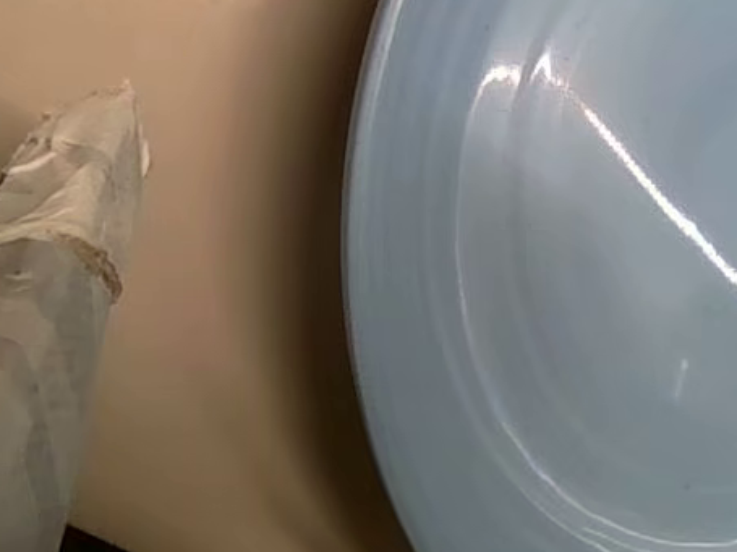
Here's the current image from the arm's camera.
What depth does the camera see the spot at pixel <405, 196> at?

Approximately 16.0 cm

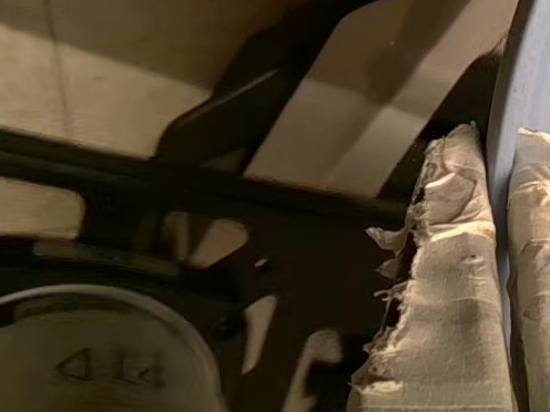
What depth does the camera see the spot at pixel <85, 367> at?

Approximately 19.1 cm

